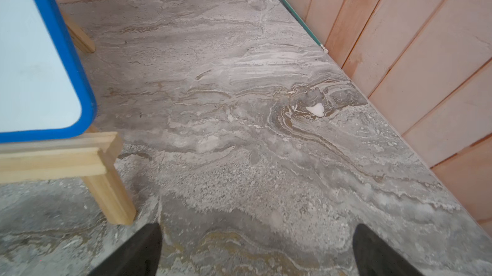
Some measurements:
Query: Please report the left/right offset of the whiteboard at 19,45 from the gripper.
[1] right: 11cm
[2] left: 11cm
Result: 2
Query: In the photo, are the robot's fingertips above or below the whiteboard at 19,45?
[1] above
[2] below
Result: 2
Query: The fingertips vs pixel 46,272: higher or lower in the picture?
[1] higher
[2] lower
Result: 1
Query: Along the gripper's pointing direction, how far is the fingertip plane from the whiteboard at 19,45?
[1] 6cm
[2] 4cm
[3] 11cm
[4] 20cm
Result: 2
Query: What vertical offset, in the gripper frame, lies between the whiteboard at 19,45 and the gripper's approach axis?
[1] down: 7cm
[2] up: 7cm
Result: 2
